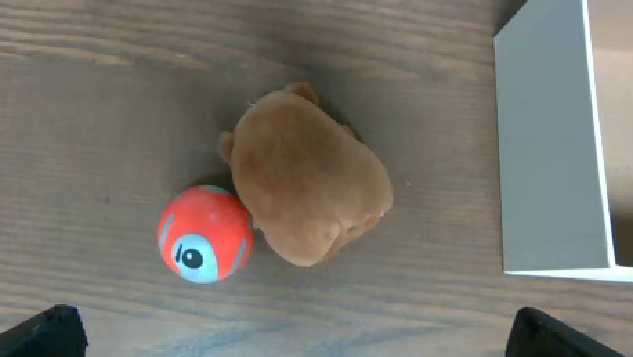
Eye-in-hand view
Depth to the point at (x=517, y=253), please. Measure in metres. 0.310 m
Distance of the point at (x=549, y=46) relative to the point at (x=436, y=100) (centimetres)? 8.6 cm
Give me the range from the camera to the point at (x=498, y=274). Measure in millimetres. 324 mm
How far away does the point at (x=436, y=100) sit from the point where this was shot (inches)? 13.7 in
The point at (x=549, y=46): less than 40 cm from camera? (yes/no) yes
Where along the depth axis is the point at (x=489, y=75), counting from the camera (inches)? 14.1 in
